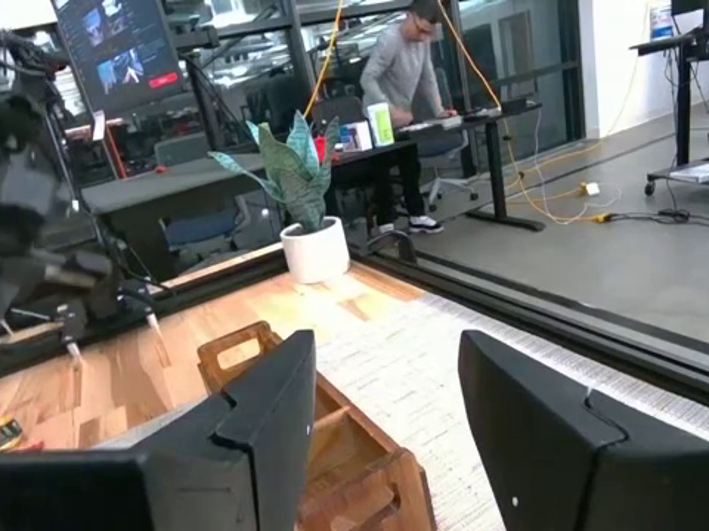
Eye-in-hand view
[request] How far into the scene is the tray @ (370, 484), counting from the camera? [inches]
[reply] About 9.5 in.
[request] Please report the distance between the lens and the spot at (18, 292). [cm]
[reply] Looks like 39.0 cm.
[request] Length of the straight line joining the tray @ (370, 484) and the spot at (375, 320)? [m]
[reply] It comes to 0.314 m.
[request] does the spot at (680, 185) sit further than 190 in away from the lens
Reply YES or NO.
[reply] NO
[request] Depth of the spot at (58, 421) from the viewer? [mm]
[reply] I'd say 496 mm.
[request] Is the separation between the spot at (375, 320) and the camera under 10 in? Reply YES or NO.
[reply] NO
